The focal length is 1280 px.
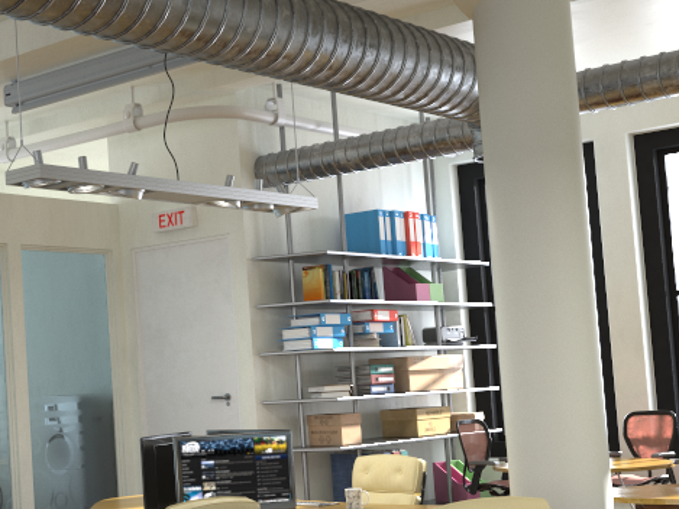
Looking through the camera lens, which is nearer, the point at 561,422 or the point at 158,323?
the point at 561,422

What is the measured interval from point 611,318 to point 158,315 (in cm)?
469

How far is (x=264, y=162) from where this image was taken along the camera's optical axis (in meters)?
12.4

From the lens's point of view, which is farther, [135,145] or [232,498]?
[135,145]

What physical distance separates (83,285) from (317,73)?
566 cm

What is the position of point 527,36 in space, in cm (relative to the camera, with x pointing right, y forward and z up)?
(99, 764, 119)

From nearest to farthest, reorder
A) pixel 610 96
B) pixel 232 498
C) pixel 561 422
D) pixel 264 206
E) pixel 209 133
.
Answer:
pixel 232 498 < pixel 561 422 < pixel 264 206 < pixel 610 96 < pixel 209 133

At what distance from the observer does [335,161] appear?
11987mm

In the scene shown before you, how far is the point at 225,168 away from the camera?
40.5ft

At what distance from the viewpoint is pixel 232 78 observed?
38.2 feet

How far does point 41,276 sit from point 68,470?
1.89 metres

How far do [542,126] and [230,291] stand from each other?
522 centimetres

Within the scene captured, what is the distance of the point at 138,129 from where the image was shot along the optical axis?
39.1ft

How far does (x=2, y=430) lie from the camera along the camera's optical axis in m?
11.4

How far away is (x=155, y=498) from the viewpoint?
8.23m

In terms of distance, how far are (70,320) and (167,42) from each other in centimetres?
631

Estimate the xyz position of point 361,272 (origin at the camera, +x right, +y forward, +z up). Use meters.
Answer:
(0.19, 12.97, -0.18)

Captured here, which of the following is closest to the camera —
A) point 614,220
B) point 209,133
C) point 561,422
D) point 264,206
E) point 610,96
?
point 561,422

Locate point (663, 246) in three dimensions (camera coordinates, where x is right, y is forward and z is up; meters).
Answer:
(3.16, 14.32, 0.06)

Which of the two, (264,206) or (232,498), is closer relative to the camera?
(232,498)

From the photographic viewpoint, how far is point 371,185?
1421 cm

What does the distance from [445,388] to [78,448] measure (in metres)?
3.80

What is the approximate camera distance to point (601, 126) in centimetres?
1444
